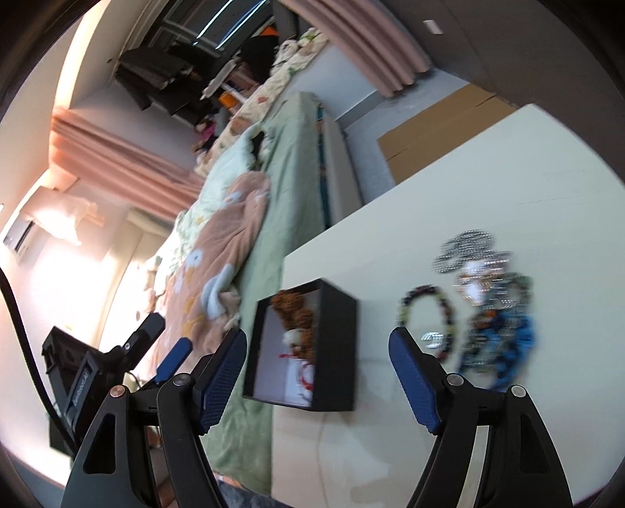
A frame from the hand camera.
For this image, determine the depth of the spot at pixel column 502, row 286.
Answer:
About 0.139 metres.
Of the spot at pixel column 177, row 261 and the spot at pixel column 461, row 192, which is a longer way from the camera?
Answer:
The spot at pixel column 177, row 261.
Camera-to-spot at pixel column 330, row 129 range?
Answer:
About 1.115 metres.
The spot at pixel column 379, row 142 — depth?
Answer:
About 1.136 metres.
Give the depth of the spot at pixel column 386, row 464 relative to the camera.
Answer:
About 0.141 metres.
